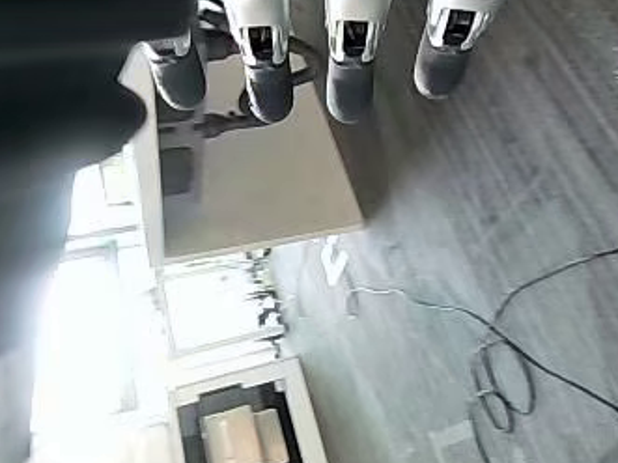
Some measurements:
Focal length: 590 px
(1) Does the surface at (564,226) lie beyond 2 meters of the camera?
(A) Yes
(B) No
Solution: (B)
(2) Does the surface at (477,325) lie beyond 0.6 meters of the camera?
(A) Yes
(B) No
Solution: (A)
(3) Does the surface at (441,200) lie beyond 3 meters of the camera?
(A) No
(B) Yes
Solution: (A)
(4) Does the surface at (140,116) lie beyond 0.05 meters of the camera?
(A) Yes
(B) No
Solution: (A)
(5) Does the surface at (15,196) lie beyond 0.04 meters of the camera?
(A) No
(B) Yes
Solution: (B)
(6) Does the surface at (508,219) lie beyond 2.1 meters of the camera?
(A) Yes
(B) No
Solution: (B)
